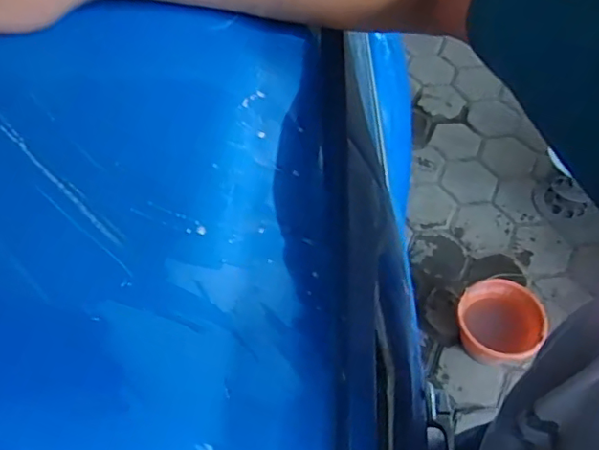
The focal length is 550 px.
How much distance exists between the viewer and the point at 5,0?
0.884 feet

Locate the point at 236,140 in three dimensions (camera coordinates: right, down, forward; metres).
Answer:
(-0.035, -0.048, 0.313)

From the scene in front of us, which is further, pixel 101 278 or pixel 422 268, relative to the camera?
pixel 422 268

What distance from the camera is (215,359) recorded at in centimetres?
24.4

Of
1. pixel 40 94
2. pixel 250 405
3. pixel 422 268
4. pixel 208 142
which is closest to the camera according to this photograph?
pixel 250 405

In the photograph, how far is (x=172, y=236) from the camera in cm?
26.1

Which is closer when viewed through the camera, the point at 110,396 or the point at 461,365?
the point at 110,396

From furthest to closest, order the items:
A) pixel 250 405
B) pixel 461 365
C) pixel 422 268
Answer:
pixel 422 268 > pixel 461 365 > pixel 250 405

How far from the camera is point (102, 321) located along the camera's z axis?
0.744ft

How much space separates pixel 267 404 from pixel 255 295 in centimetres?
5.1

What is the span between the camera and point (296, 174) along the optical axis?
0.32 m

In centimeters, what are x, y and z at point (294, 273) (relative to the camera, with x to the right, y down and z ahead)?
(-0.3, 2.5, 28.7)

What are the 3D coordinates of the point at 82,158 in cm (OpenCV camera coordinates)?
(-10.2, -3.1, 26.0)

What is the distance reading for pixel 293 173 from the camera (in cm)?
31.9

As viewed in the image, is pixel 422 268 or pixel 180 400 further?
pixel 422 268

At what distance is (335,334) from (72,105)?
0.17 meters

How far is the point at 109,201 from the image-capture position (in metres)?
0.25

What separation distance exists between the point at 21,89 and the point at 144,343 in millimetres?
139

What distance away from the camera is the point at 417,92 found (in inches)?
82.11

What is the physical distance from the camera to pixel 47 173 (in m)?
0.25

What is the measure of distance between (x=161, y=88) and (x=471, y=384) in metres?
1.42

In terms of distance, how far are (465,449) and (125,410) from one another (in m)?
0.68

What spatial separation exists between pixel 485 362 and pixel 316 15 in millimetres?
1372
